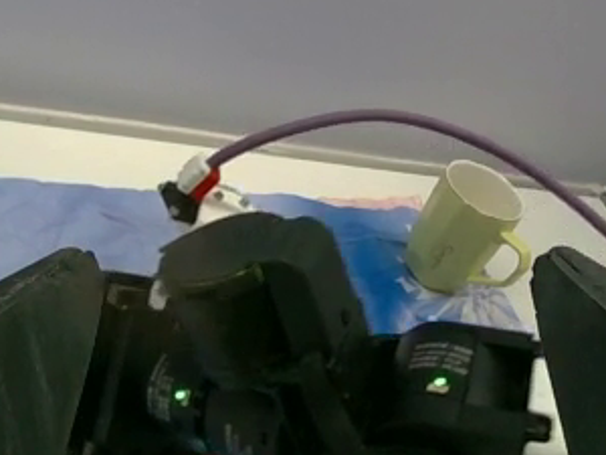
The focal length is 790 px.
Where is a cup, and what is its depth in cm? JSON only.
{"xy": [473, 209], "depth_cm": 69.8}
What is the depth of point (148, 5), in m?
0.717
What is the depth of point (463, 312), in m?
0.745
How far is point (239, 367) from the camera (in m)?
0.318
